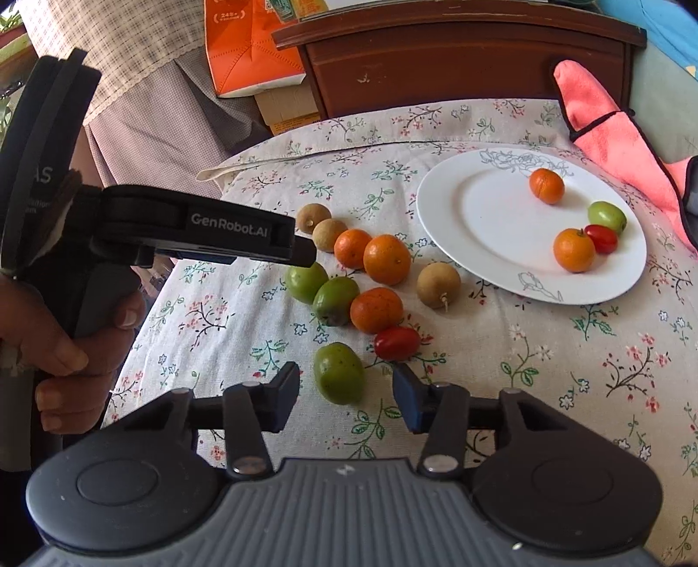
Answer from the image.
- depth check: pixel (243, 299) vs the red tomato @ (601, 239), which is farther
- Pixel (243, 299)
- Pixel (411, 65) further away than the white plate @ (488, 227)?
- Yep
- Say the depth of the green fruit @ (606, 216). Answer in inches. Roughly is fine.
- About 7in
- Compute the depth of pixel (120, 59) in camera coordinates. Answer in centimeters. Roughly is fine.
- About 34cm
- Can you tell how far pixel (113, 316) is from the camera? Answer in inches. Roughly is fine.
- About 5in
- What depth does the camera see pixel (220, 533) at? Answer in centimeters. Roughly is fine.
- About 4cm
